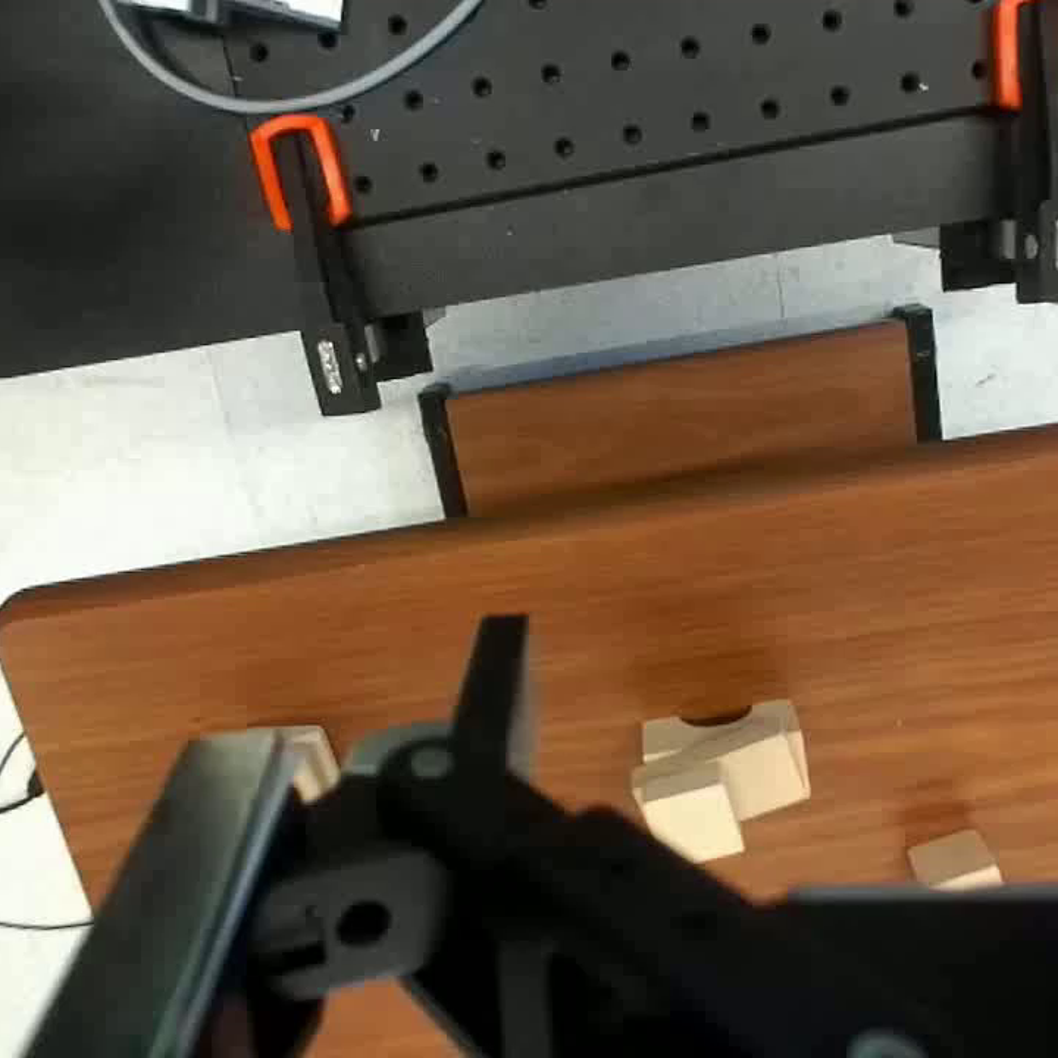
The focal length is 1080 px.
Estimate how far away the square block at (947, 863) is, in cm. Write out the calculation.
True span: about 3.4 cm
Edges: (911, 870), (992, 855)
Apparent span = sqrt((992 - 911)^2 + (870 - 855)^2) = 82 px
Distance = focal length * true span / apparent span = 1080 * 3.4 / 82 = 44.8 cm
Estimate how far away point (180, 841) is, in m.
0.099
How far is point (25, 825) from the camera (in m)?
1.306
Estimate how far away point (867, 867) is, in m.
0.462
